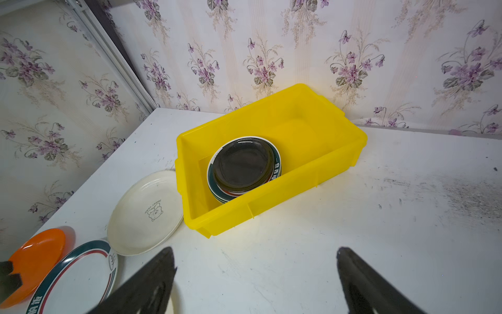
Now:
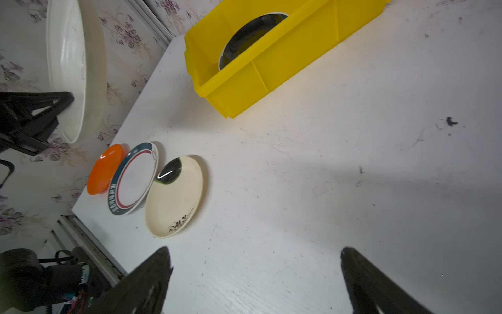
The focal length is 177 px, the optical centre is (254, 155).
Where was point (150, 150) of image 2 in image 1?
[106, 252]
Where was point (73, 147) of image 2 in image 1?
out of view
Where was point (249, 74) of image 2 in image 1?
[240, 210]
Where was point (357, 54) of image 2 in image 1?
[331, 203]
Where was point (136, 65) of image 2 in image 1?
[107, 128]
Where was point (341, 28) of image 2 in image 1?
[319, 179]
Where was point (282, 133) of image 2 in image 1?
[266, 272]
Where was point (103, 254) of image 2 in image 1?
out of view
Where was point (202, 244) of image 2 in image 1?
out of view
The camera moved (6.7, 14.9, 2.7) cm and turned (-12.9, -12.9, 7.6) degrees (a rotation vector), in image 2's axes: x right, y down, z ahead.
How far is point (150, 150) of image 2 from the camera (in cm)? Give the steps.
In image 1: (106, 252)
Lens distortion: small, but non-square pixels can throw off triangulation
Depth ≈ 46.1 cm
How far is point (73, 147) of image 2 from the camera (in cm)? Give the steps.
In image 1: out of view, so can't triangulate
Depth ≈ 58.4 cm
